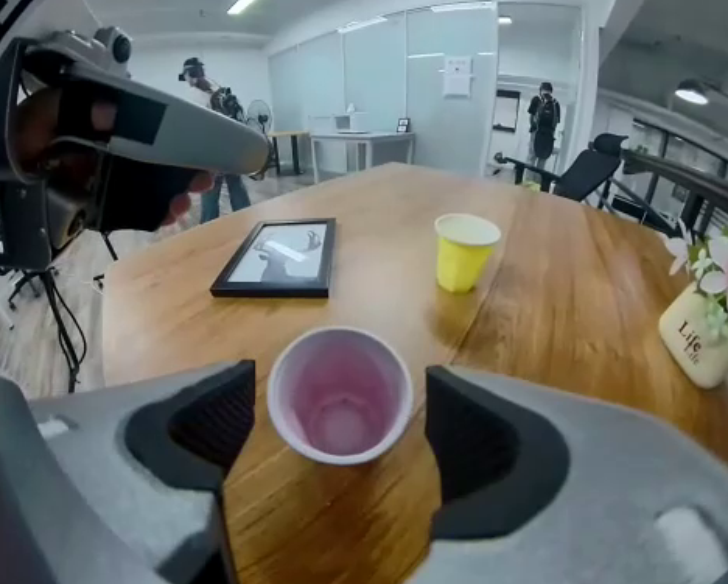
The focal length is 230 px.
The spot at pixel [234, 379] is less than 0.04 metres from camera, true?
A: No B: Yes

A

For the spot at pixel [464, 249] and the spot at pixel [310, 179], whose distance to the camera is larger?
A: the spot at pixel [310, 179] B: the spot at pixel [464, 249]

A

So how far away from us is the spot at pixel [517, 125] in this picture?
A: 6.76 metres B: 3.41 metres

B

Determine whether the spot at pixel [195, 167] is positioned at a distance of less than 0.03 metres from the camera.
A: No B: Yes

A

